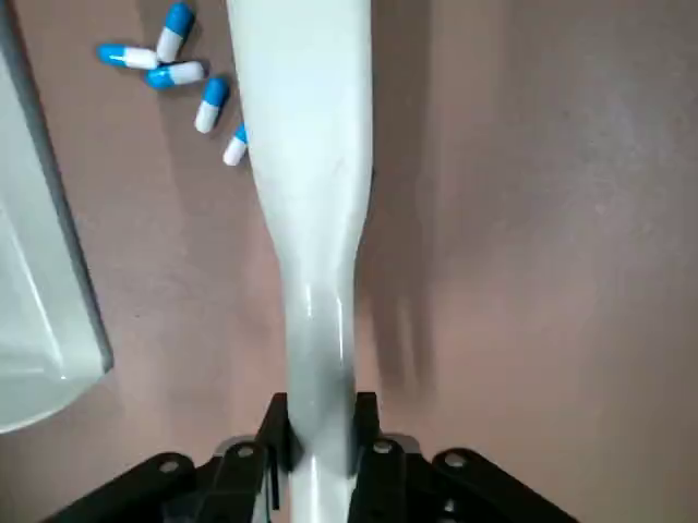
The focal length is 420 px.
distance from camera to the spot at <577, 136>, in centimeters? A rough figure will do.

18 cm.

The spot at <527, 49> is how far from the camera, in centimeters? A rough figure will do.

17 cm.

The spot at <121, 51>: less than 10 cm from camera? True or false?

False.

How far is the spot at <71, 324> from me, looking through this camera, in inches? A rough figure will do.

8 in.

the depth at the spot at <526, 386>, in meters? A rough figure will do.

0.23 m.

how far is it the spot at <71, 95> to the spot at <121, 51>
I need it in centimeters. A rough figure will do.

3 cm.

